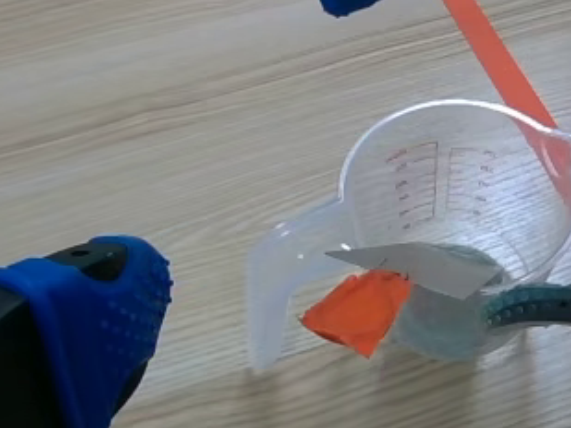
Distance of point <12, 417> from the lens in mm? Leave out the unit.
87
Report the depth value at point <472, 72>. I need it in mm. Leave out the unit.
428
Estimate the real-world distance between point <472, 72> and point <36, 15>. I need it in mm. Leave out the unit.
291
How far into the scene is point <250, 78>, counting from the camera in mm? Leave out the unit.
450
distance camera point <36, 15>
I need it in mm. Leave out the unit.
510
